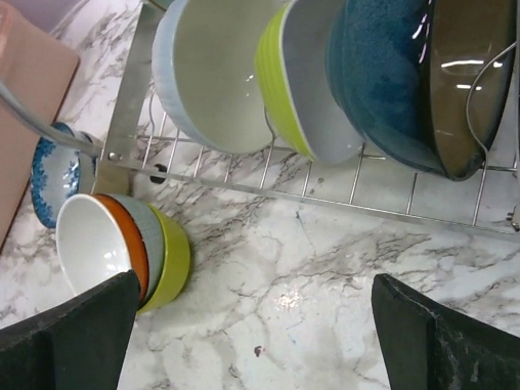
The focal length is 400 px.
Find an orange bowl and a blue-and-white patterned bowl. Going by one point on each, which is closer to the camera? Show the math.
Orange bowl: pixel (127, 226), depth ~ 33.0 cm
Blue-and-white patterned bowl: pixel (61, 170), depth ~ 49.4 cm
Depths: 33.0 < 49.4
Answer: orange bowl
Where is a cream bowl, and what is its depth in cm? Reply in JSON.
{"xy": [209, 32], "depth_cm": 26.2}
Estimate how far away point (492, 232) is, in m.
0.26
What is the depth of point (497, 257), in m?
0.25
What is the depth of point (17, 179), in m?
0.64
